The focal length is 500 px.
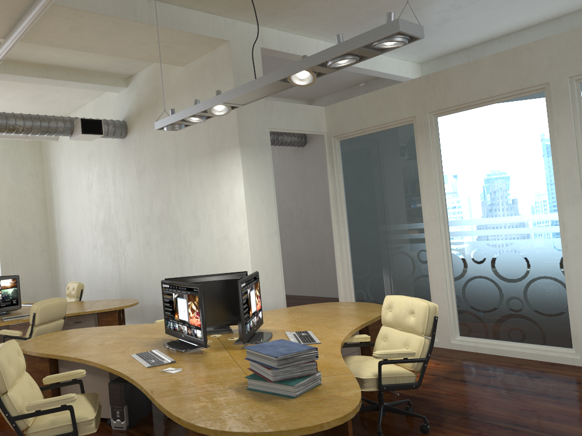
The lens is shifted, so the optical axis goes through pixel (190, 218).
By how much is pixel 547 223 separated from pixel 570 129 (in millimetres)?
995

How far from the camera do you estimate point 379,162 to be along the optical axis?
22.8ft

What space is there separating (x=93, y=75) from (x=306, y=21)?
11.5 feet

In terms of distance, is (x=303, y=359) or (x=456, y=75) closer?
(x=303, y=359)

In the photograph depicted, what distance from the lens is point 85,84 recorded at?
8.27 meters

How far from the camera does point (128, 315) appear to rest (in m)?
9.08

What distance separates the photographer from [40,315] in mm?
6241

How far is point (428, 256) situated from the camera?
6.40 metres

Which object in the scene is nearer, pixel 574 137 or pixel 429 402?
pixel 429 402

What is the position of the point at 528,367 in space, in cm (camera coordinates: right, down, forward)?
(354, 156, 527)

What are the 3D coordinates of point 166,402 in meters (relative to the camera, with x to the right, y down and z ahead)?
(-0.14, 1.07, 2.94)

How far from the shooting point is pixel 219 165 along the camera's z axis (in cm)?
681

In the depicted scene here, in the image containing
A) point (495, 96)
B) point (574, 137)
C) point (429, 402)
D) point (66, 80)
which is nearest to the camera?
point (429, 402)

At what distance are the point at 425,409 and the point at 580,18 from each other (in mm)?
6548

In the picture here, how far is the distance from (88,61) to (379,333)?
567 cm

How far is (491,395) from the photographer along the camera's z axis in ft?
15.0

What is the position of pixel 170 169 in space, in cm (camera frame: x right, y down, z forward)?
(-31, -75, 776)

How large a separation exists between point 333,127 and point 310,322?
3569mm

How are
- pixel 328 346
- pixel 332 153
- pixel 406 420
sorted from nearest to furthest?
pixel 328 346
pixel 406 420
pixel 332 153

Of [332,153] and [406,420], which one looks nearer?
[406,420]

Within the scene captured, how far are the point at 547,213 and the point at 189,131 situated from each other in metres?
4.44

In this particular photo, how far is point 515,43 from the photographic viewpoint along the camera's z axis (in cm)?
804

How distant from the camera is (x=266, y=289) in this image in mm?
6552
